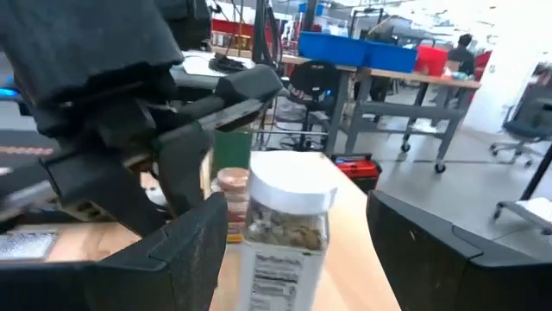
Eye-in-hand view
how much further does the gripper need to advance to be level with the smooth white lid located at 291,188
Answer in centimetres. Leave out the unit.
1.5
